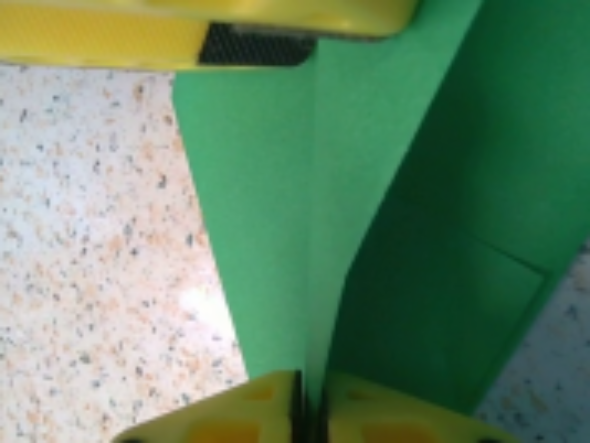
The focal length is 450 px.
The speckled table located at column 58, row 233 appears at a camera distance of 13.6 centimetres.
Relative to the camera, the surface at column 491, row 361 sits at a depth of 8.4 centimetres.
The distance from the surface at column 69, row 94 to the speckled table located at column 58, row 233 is 4.1 centimetres.
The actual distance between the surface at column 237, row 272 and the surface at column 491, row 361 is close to 5.8 centimetres.
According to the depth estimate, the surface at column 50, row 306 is 13.8 centimetres from the camera.
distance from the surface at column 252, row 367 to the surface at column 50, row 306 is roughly 7.2 centimetres
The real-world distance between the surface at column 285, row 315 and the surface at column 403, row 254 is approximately 3.1 centimetres.
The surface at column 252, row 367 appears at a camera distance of 10.8 centimetres.
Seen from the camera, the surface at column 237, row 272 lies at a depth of 10.9 centimetres.
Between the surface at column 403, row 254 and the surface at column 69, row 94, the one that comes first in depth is the surface at column 403, row 254.
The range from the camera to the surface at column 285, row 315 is 10.3 centimetres.
